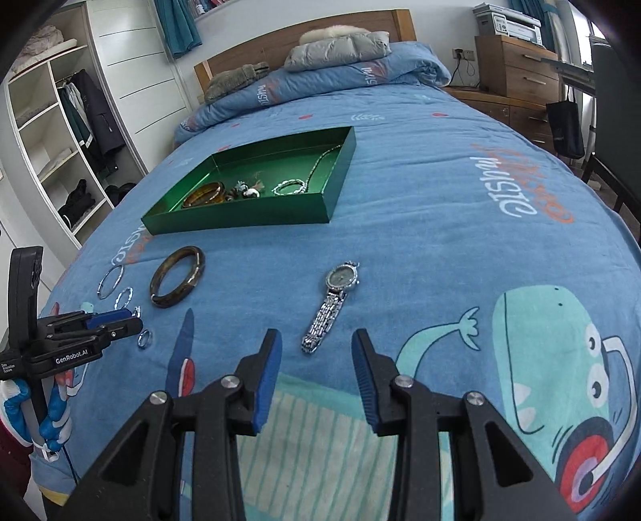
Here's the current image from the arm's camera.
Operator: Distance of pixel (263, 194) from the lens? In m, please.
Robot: 0.308 m
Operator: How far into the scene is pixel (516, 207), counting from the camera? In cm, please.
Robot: 18.1 cm
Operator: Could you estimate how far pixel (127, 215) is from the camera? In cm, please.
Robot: 49.6 cm
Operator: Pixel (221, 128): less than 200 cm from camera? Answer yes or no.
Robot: yes
